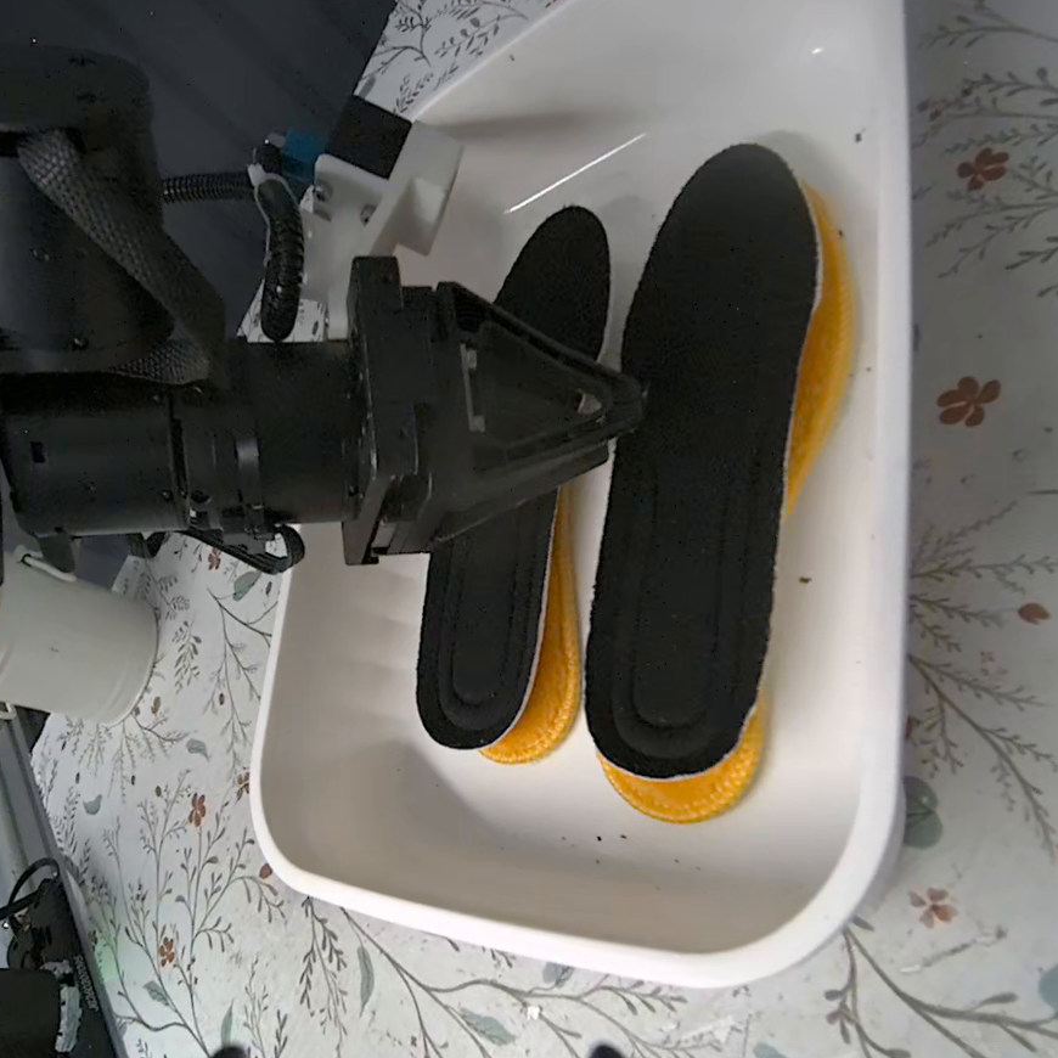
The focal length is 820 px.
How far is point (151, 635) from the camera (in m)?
0.582
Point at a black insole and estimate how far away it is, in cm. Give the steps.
Location: (720, 314)
Opposite edges: (654, 777), (745, 145)
Span in the image = sqrt((745 - 654)^2 + (777 - 145)^2) = 639 px
Real span ≈ 23.1 cm
Distance = focal length * real span / span in the image = 820 * 23.1 / 639 = 29.6 cm
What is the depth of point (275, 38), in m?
0.615
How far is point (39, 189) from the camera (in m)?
0.181
